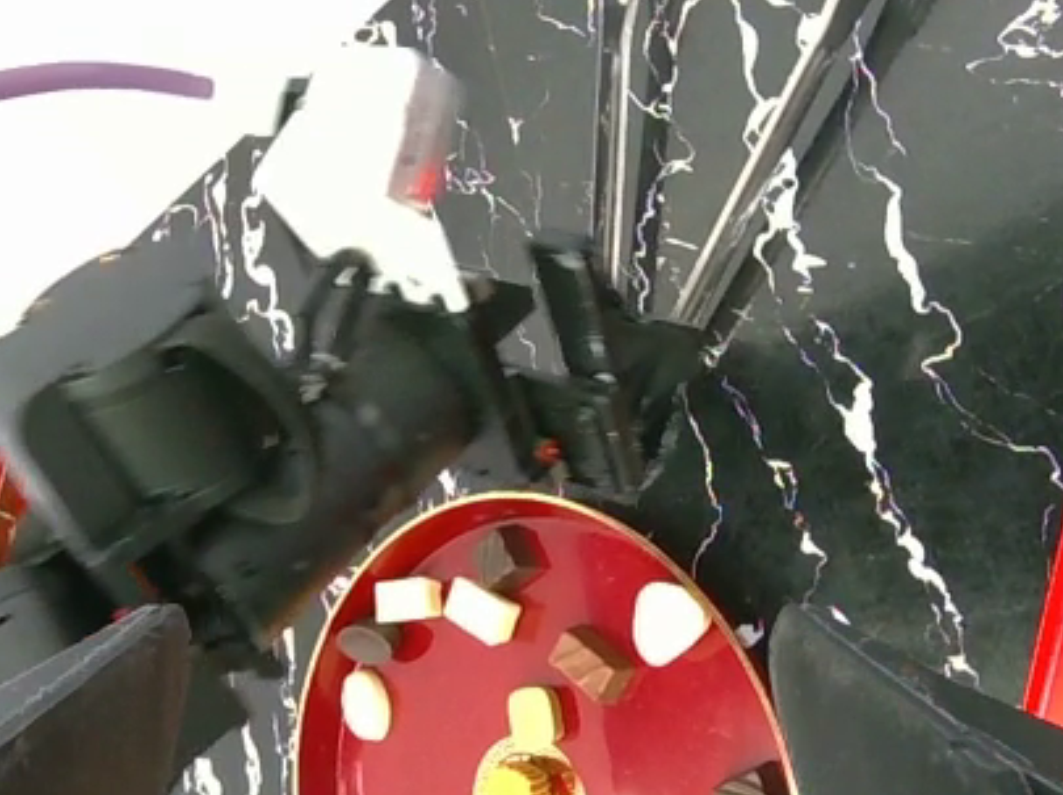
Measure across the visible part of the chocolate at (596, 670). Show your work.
Actual size: about 3.8 cm
Endpoints: (561, 634), (622, 696)
Size in pixels = sqrt((622 - 561)^2 + (696 - 634)^2) = 87 px
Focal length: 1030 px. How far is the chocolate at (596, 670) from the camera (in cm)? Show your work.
Depth = focal length * actual size / size in pixels = 1030 * 3.8 / 87 = 45.0 cm
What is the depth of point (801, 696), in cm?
13.7
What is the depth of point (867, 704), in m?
0.114
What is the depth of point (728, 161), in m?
0.447
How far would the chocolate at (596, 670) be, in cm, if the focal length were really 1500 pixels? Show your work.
Depth = focal length * actual size / size in pixels = 1500 * 3.8 / 87 = 65.5 cm
